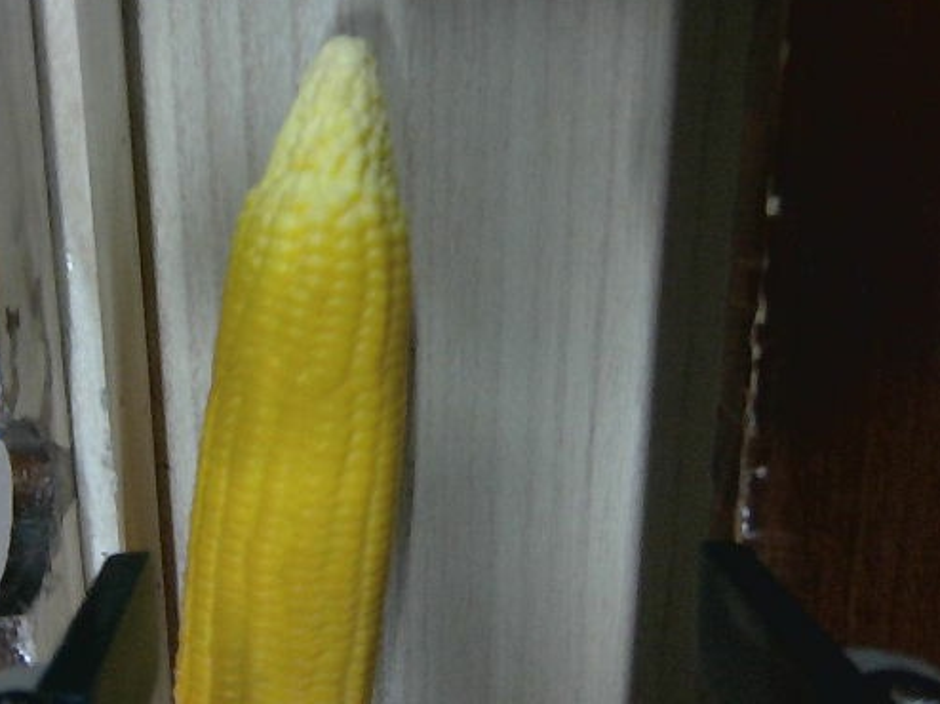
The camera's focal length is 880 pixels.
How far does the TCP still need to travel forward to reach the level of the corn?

3.4 cm

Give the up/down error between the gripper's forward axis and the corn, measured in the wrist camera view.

1.7 cm up

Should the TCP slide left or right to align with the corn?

Left

